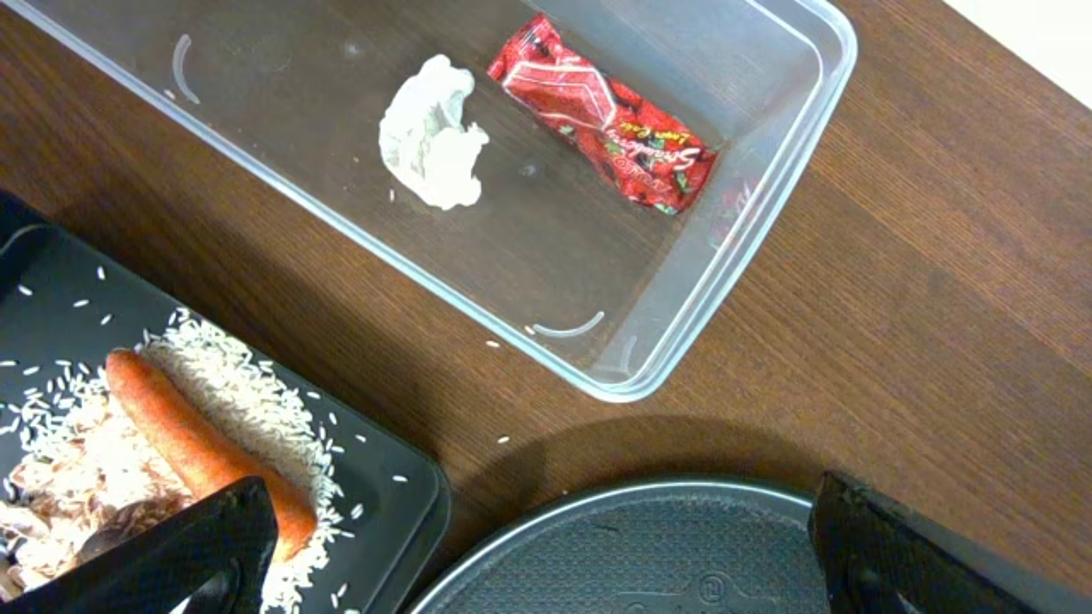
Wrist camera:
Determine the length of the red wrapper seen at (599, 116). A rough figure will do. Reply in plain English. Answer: It comes to about 5 in.
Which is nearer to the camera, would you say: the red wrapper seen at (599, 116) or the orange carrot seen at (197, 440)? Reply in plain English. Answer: The orange carrot, by the look of it.
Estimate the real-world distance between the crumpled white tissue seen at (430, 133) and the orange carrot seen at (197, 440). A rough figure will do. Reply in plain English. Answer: Around 7 in, point to point.
